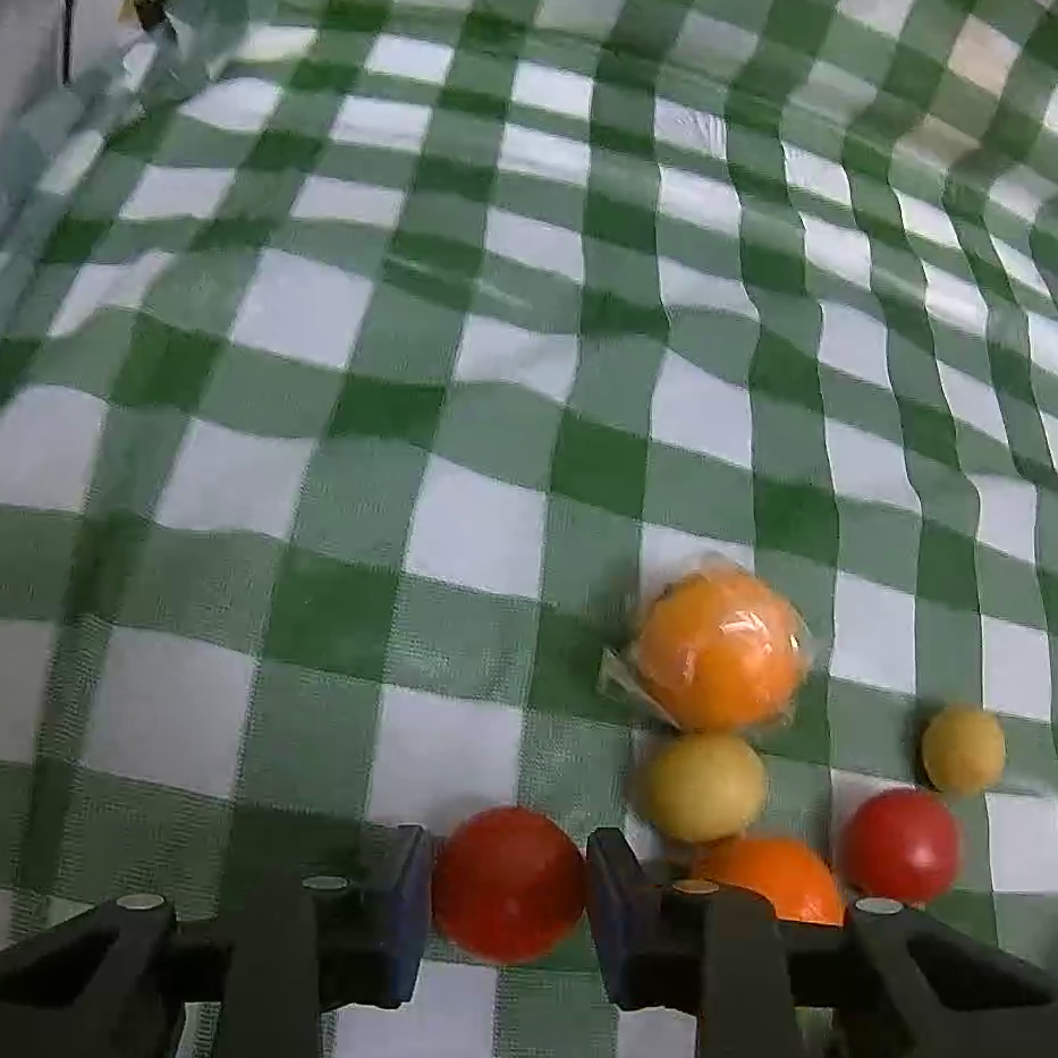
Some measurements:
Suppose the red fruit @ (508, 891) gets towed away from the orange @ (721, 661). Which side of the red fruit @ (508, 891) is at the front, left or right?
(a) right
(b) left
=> b
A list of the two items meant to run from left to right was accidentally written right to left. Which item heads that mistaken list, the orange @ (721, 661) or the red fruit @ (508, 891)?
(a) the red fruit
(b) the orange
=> b
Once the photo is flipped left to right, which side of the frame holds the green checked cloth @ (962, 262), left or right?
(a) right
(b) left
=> b
